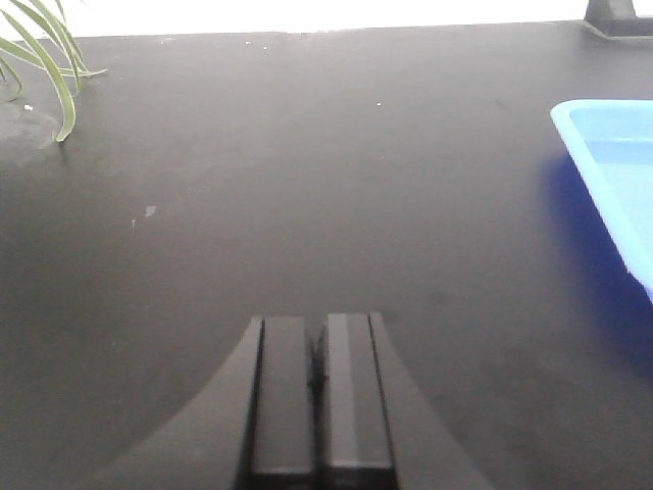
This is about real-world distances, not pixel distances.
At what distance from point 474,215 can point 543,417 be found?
0.163 meters

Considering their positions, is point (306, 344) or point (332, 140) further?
point (332, 140)

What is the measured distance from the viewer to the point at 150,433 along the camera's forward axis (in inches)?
9.50

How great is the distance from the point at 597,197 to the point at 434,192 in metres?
0.113

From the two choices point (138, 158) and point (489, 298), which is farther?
point (138, 158)

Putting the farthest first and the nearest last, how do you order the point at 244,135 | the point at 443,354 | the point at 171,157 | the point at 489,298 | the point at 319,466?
the point at 244,135 > the point at 171,157 > the point at 489,298 > the point at 443,354 > the point at 319,466

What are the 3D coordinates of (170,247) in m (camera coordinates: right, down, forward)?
(-0.103, 0.018, 0.358)

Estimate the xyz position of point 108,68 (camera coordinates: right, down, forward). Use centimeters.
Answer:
(-27.6, -20.5, 67.3)

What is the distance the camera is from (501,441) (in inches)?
9.12

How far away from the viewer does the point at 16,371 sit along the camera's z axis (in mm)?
277

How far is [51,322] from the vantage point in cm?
30.5

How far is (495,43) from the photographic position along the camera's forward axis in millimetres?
683

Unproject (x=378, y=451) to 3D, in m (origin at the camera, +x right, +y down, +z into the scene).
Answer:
(0.009, 0.034, 0.074)

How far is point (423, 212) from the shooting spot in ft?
1.238

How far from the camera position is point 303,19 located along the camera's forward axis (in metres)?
0.776

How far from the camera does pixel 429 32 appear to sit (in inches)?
29.01

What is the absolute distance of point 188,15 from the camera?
782mm

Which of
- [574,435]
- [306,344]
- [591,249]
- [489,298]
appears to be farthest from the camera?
[591,249]

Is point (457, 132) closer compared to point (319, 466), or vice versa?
point (319, 466)

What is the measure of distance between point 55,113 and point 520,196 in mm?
489

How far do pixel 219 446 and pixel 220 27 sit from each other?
803 mm

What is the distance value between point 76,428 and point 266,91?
427mm

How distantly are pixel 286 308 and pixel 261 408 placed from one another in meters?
0.218
